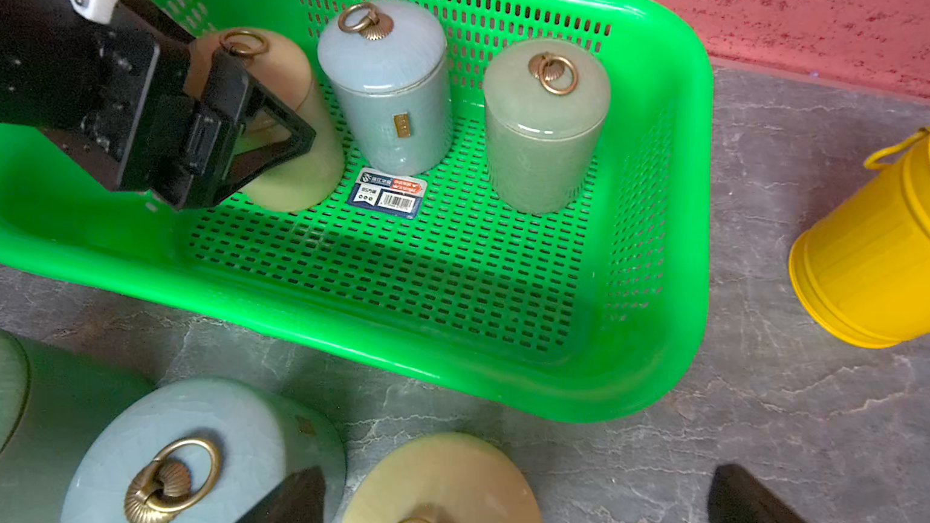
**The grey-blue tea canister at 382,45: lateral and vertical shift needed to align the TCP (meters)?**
0.080 m to the left and 0.087 m up, then it's aligned.

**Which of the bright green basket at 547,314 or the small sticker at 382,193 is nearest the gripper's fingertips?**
Closer one's the bright green basket.

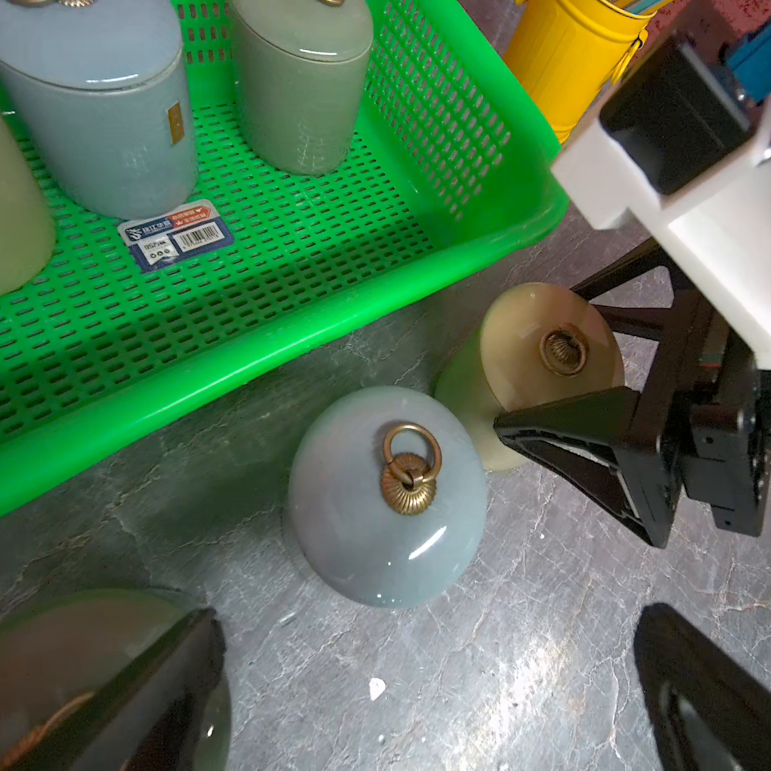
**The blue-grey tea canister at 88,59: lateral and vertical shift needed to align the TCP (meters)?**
0.143 m to the left and 0.119 m up, then it's aligned.

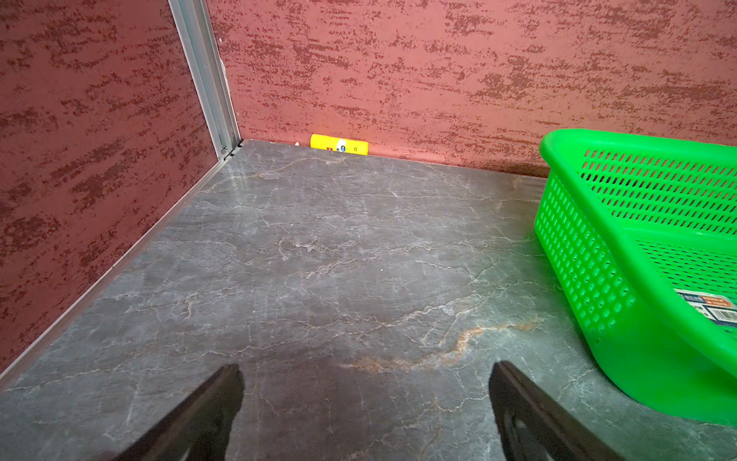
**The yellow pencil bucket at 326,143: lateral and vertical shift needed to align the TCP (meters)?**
0.065 m to the left and 0.012 m up, then it's aligned.

